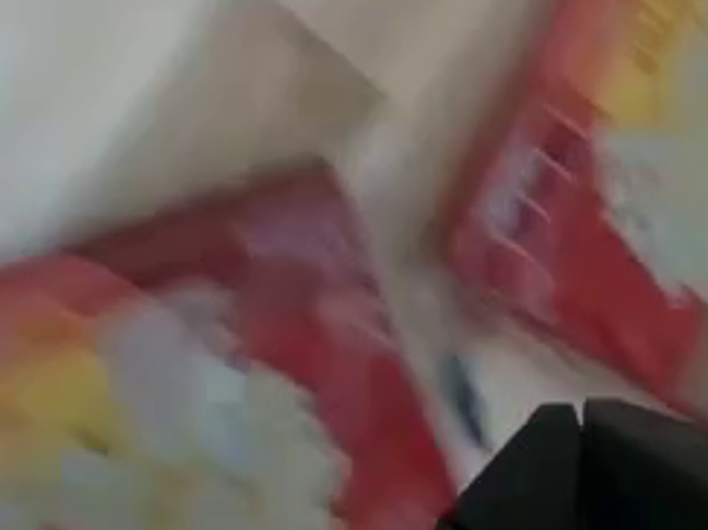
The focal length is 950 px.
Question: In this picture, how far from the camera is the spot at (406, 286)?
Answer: 19.5 cm

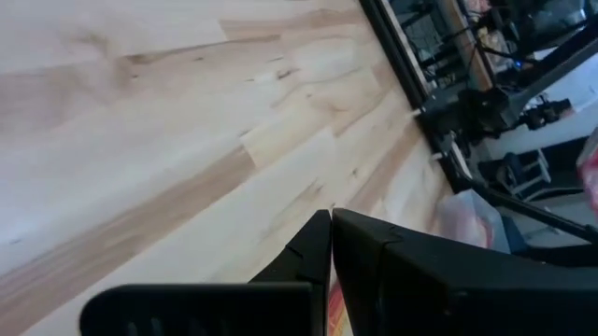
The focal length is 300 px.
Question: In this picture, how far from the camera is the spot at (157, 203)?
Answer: 22.1 cm

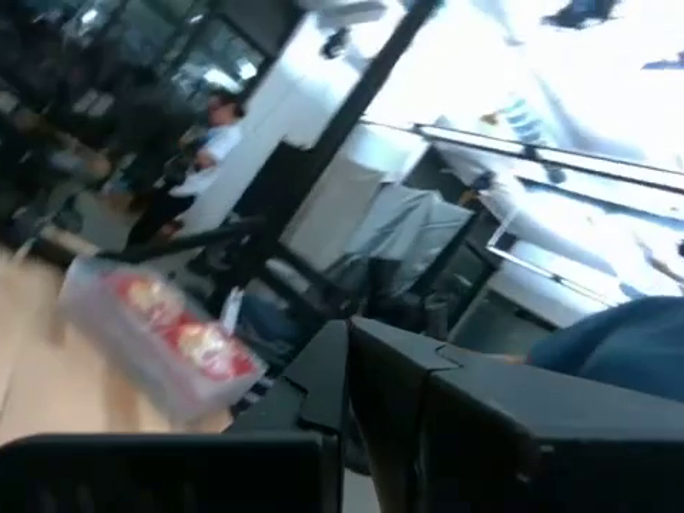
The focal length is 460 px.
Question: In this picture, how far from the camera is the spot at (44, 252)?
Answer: 69.3 cm

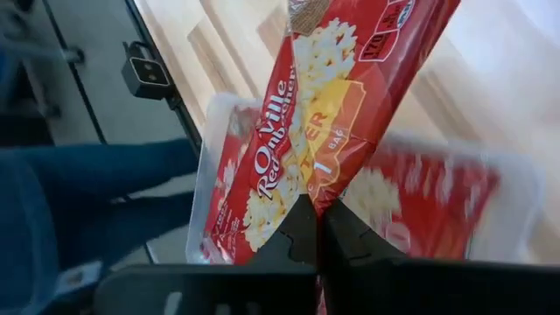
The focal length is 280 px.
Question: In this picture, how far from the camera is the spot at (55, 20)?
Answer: 230.6 cm

